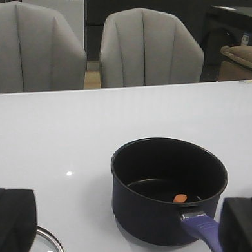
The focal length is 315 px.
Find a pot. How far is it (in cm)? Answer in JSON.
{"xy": [169, 188], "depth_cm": 55.2}
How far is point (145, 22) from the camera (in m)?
1.410
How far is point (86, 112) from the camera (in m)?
0.804
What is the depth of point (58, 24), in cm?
128.4
